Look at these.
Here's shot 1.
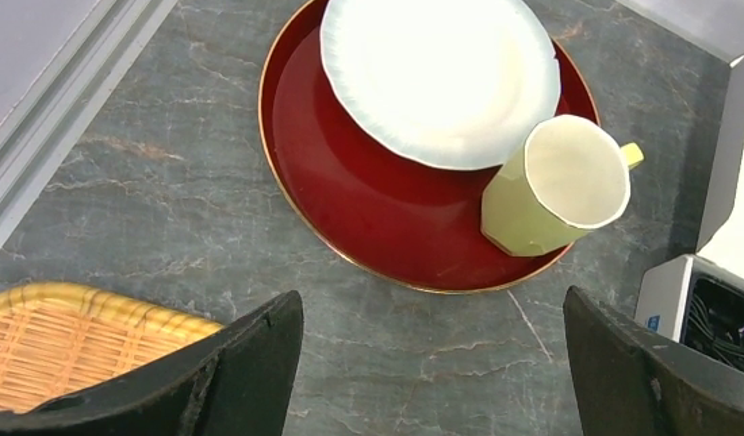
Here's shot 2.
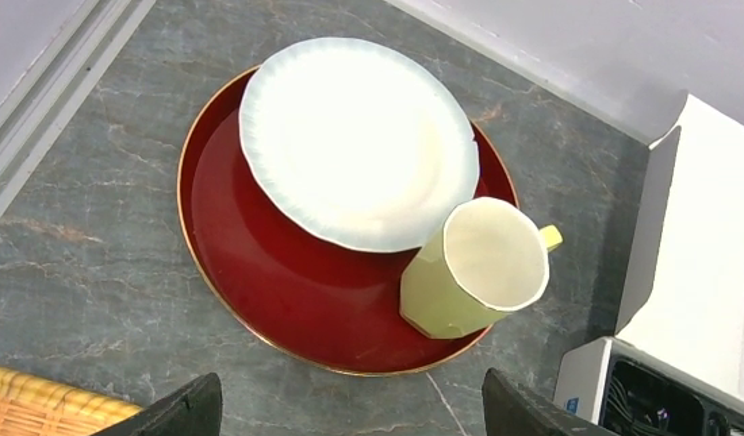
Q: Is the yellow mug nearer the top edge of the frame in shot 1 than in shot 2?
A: yes
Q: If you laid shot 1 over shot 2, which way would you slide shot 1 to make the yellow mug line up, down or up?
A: down
